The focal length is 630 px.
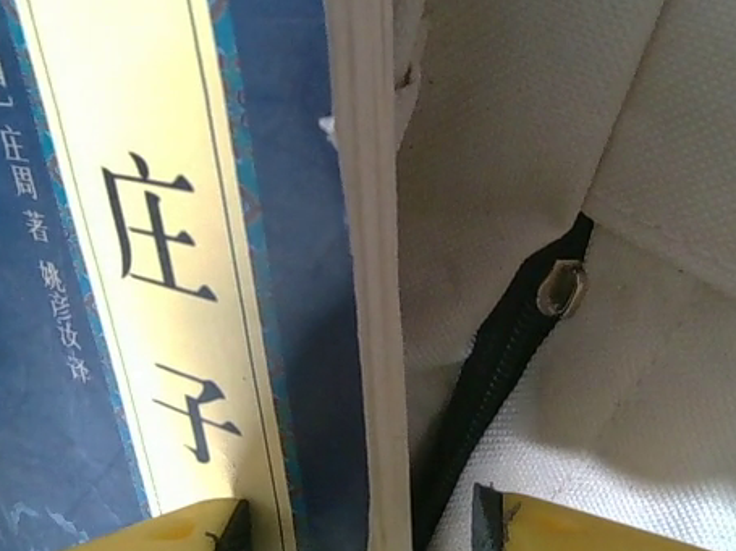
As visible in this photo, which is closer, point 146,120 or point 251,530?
point 146,120

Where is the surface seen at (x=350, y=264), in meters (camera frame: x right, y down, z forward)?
(-0.002, -0.001, 0.068)

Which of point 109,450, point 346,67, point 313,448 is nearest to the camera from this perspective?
point 346,67

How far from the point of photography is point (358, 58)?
6.0 cm

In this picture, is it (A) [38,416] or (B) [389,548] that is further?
(A) [38,416]

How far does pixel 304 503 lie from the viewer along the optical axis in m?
0.085

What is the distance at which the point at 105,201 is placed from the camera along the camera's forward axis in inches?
3.23

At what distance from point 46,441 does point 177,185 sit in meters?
0.075

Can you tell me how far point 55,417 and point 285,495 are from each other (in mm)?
55

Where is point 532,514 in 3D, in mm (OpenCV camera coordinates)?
(21, 31, 81)

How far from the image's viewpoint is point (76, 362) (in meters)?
0.102

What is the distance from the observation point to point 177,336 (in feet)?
0.275

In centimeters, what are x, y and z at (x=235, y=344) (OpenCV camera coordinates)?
(-1.7, 0.9, 7.8)

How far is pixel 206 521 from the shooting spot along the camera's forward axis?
3.14 inches

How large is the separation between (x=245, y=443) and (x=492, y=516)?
0.111 feet

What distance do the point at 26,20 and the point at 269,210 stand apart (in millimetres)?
41

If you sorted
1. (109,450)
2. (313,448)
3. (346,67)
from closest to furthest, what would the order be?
(346,67)
(313,448)
(109,450)

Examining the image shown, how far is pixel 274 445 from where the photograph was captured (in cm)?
8.1

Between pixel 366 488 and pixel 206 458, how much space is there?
0.025m

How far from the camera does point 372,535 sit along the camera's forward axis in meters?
0.083

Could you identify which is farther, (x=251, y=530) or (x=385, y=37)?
(x=251, y=530)

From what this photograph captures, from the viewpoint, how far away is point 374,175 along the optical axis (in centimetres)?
6.5

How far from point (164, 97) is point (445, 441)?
3.19 inches
